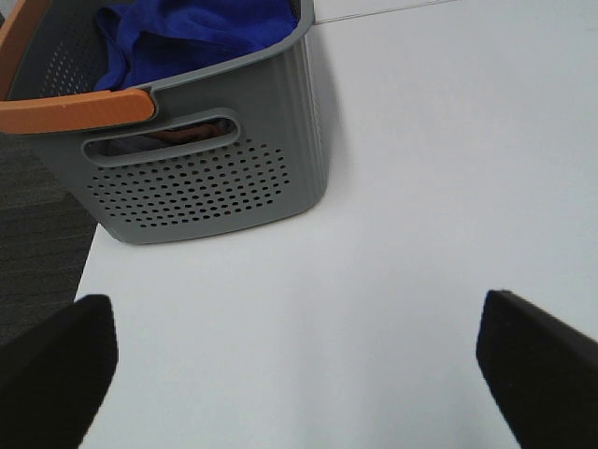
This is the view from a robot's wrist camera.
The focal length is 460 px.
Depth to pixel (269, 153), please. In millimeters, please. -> 382 millimeters
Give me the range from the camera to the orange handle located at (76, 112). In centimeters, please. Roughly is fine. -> 31 centimeters
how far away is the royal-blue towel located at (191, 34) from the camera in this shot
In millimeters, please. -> 516 millimeters
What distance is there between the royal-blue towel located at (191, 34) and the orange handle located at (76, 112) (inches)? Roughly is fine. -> 10 inches
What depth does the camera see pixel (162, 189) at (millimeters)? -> 390 millimeters
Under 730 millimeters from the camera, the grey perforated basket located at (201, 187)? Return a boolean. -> true
